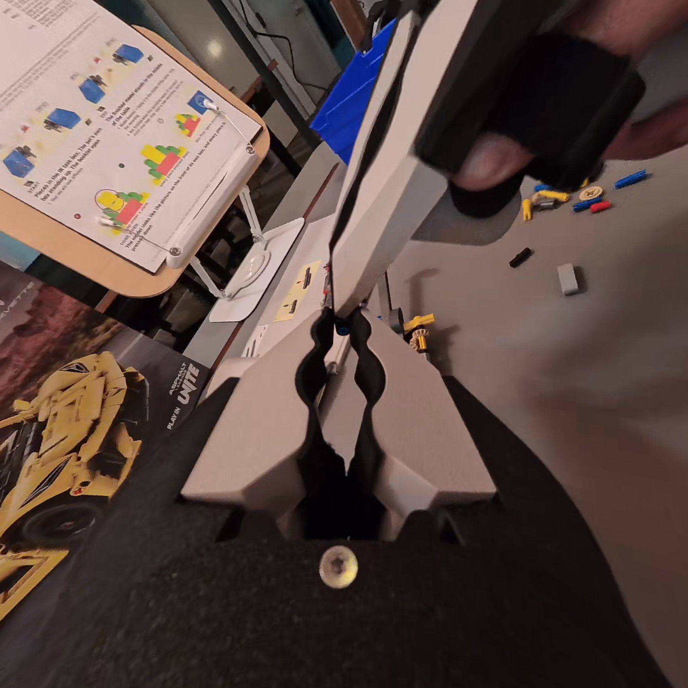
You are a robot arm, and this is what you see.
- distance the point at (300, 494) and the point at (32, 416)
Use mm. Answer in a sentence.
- The actual distance between the point at (300, 494) and the point at (32, 416) is close to 391 mm.
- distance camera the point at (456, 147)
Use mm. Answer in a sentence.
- In camera coordinates, the point at (456, 147) has a depth of 82 mm.
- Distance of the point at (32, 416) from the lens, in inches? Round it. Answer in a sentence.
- The distance from the camera to the point at (32, 416) is 12 in.
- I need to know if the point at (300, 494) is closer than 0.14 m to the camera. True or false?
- true
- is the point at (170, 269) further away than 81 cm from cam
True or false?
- false
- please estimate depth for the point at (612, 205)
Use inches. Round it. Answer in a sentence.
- The camera sees the point at (612, 205) at a depth of 8 in.
